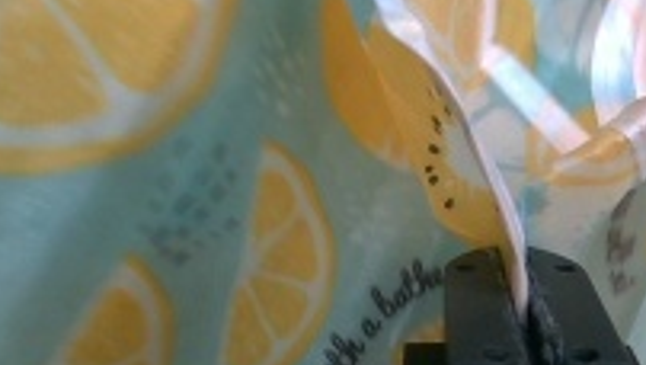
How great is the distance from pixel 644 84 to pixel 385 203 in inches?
2.55

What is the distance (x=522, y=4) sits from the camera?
14.0 centimetres

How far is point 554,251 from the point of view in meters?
0.114

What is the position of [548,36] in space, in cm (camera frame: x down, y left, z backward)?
(-3.0, -4.7, -14.3)

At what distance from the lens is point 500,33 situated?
135mm

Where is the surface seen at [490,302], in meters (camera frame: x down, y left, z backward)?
(0.016, -0.023, -0.091)

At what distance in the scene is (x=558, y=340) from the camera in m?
0.080

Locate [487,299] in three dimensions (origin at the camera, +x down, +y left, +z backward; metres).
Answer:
(0.016, -0.023, -0.093)

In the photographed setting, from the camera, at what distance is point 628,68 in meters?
0.141

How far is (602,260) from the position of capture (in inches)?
4.40

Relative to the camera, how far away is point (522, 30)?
0.138 m

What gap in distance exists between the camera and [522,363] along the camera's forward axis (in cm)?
7.7

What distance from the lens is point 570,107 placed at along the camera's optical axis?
136mm

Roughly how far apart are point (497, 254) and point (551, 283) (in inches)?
0.60
